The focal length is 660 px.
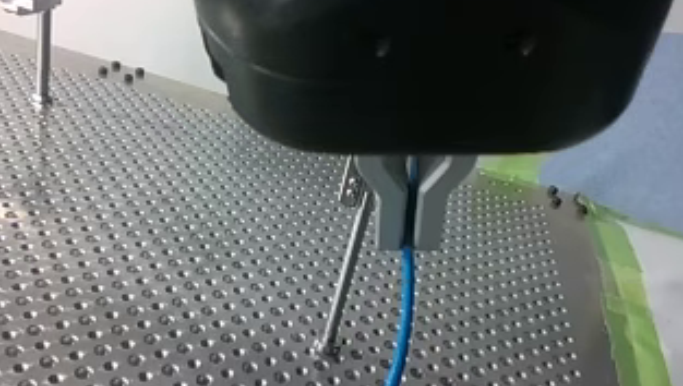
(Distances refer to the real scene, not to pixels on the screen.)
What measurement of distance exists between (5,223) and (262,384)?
222 mm

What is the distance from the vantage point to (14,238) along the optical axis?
1.479 ft

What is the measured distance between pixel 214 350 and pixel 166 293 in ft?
0.20

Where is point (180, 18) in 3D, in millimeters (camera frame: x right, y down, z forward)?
(-295, -319, 1235)

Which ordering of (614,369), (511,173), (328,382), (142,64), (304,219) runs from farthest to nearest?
(142,64) → (511,173) → (304,219) → (614,369) → (328,382)

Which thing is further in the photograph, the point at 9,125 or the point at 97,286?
the point at 9,125

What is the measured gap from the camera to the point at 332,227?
1.845 feet

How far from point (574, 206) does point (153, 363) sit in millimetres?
516

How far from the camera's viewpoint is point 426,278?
0.53 metres

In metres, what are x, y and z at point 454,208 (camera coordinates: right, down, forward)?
(0.113, 0.015, 0.656)

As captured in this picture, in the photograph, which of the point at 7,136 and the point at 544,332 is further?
the point at 7,136

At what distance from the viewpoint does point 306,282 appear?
1.579 ft

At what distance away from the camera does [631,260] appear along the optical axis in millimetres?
639

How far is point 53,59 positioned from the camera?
76.2 cm

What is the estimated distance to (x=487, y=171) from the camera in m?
0.77

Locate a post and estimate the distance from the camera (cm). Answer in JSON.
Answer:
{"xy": [350, 260], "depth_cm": 38.9}

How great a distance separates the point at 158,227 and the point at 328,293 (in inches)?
5.46

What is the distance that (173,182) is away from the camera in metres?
0.57
